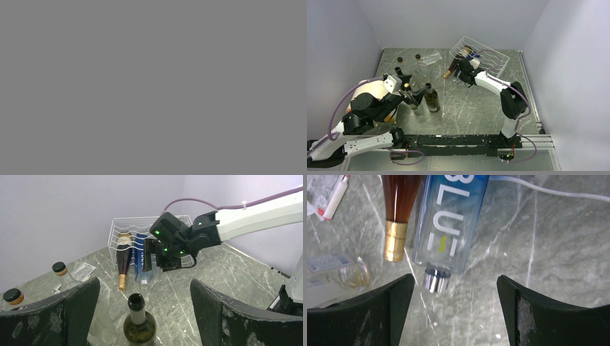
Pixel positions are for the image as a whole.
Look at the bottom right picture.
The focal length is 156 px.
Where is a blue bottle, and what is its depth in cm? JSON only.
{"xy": [450, 221], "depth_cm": 15.7}
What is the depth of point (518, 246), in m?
0.207
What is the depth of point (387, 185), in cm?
19.6
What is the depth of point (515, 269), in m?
0.214
